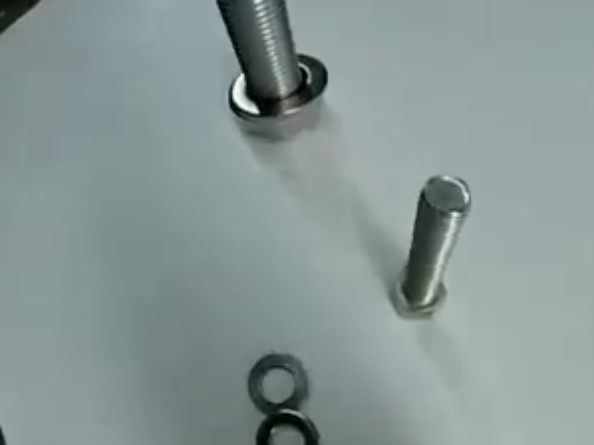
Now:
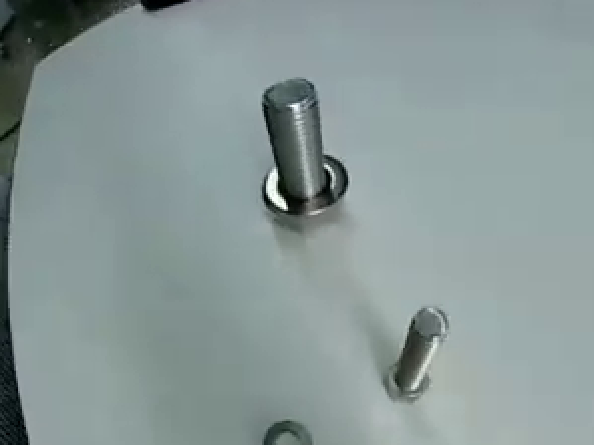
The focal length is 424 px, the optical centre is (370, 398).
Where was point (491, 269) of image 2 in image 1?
[505, 164]
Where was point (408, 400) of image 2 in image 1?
[420, 315]
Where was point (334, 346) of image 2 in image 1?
[326, 261]
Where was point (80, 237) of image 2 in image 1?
[39, 189]
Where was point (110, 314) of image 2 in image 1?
[72, 263]
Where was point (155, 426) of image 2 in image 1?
[126, 378]
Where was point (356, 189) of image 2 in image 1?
[336, 89]
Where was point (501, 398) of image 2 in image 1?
[532, 309]
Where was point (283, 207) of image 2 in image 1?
[254, 112]
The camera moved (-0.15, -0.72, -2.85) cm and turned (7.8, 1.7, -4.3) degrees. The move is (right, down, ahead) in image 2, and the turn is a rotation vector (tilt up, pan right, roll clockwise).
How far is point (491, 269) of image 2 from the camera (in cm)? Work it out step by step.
Same point in image 1: (505, 164)
Lens distortion: too large to triangulate
Estimated depth ≈ 17.3 cm
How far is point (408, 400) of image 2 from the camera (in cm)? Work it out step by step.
Same point in image 1: (420, 315)
Lens distortion: small
Without the rotation = (420, 315) rotated by (-7.8, -1.7, 4.3) degrees = (410, 377)
Disparity in y = 377 - 400 = -23 px
Pixels from centre = 377 - 398 = -21 px
Depth = (focal length · move down - pixels from centre · move ahead) / disparity = (424 · (-0.72) - (-21) · (-2.85)) / (-23) = (-305.28 - 59.85) / (-23) = -365.13 / (-23) = 15.9 cm
